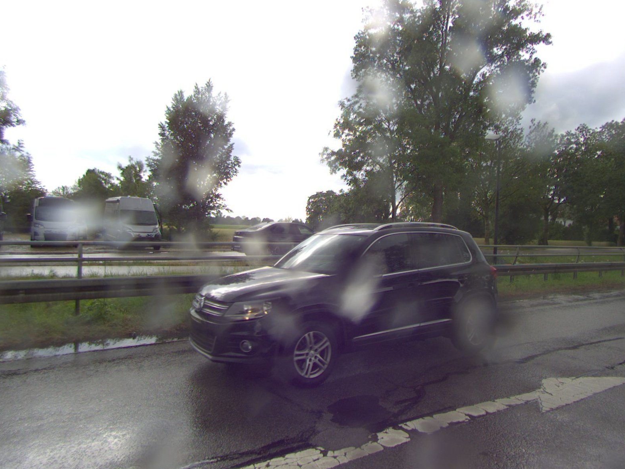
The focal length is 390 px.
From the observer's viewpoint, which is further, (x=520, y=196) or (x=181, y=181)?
(x=520, y=196)

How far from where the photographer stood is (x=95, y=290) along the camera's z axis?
5.86m

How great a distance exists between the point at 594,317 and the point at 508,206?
1604 inches

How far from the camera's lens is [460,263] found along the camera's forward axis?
5.23 m

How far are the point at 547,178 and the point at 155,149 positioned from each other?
40780 mm

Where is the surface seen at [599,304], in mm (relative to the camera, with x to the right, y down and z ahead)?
(6436, 1513, 9125)

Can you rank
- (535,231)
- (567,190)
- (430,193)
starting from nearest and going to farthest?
1. (430,193)
2. (567,190)
3. (535,231)

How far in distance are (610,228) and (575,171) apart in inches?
1722

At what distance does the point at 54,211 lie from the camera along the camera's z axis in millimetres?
21319

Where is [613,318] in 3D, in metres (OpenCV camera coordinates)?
(5.71, 1.53, 7.73)

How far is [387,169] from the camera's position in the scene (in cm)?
2866

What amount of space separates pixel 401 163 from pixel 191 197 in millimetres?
16819

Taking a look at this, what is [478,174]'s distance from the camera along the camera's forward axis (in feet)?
137

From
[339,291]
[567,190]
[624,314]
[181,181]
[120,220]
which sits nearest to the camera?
[339,291]

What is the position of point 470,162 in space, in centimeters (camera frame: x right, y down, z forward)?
(1657, -724, 4211)

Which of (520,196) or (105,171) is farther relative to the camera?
(520,196)

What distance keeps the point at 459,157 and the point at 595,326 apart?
32838 mm

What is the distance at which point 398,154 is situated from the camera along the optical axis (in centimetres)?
2933

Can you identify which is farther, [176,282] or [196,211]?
[196,211]

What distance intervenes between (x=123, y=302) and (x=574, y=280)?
14.0 m

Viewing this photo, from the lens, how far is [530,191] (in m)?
43.2

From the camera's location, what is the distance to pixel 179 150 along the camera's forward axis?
1223 inches

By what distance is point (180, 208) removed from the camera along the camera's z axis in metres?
34.7
